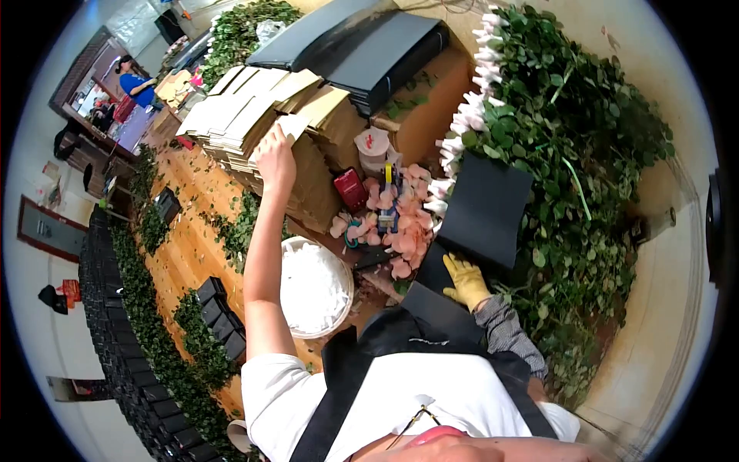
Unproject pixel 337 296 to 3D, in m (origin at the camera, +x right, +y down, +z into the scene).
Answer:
(-0.146, 0.355, 1.207)

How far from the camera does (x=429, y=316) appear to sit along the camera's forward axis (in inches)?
19.86

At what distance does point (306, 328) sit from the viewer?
118.3 centimetres

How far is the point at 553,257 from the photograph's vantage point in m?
0.59

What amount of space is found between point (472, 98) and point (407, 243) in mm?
500

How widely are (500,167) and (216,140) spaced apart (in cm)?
77.5

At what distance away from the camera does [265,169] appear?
41.8cm

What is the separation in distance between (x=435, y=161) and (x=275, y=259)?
64.5cm

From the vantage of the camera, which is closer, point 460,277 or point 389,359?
point 389,359

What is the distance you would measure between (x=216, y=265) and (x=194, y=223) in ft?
1.96

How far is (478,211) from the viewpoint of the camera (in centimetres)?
56.3

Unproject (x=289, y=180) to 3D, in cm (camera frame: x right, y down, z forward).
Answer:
(-14.4, -9.3, 42.7)

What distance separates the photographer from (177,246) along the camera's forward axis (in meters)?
1.98

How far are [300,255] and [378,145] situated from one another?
88.7cm

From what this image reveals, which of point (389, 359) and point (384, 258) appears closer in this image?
point (389, 359)

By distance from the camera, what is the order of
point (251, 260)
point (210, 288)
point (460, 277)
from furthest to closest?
point (210, 288) → point (460, 277) → point (251, 260)

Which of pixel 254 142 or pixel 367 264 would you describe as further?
pixel 367 264

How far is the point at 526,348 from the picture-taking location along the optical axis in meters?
0.37

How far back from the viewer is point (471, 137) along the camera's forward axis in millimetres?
568

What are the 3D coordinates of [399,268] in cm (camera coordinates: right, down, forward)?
(10.6, 11.9, 70.9)

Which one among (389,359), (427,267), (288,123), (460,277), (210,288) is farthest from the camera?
(210,288)

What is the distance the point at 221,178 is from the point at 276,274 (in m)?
2.24

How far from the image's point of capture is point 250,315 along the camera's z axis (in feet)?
1.16
